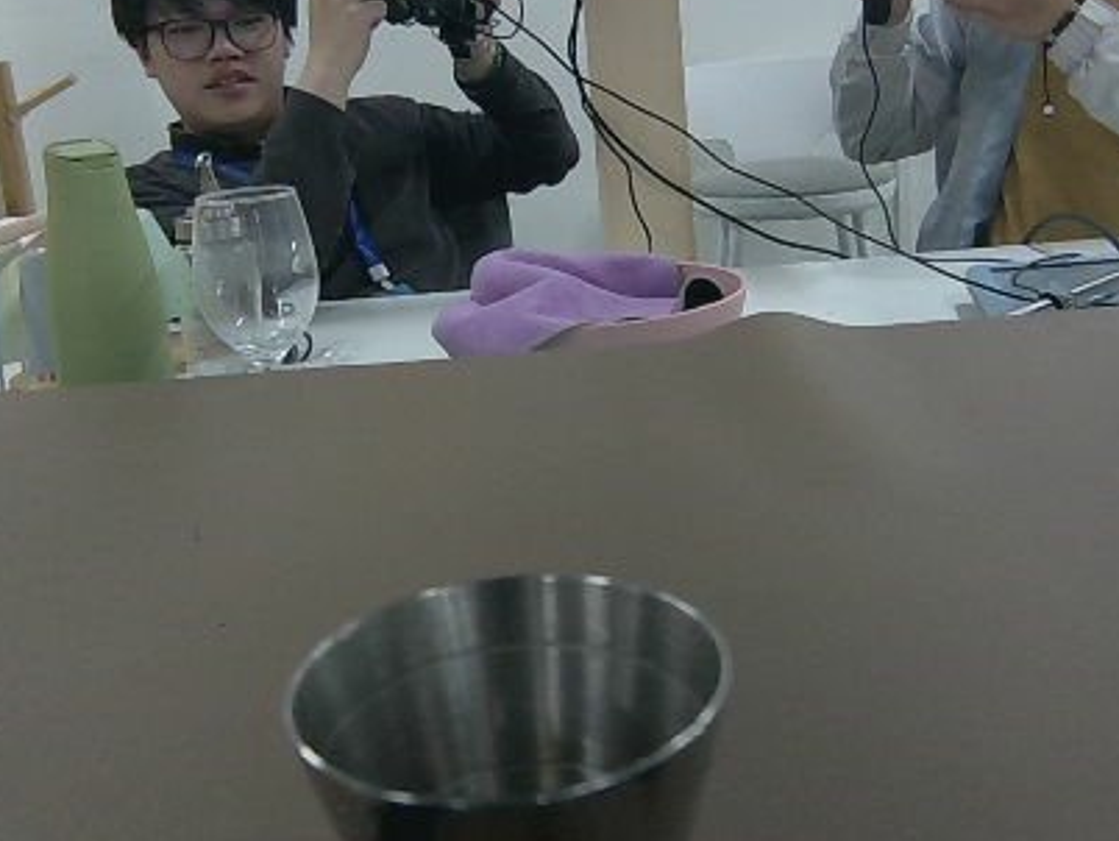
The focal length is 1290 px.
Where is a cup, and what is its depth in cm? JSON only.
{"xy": [499, 736], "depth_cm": 16.1}
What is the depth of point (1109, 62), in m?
1.225
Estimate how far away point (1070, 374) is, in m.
0.593
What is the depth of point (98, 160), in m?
0.770
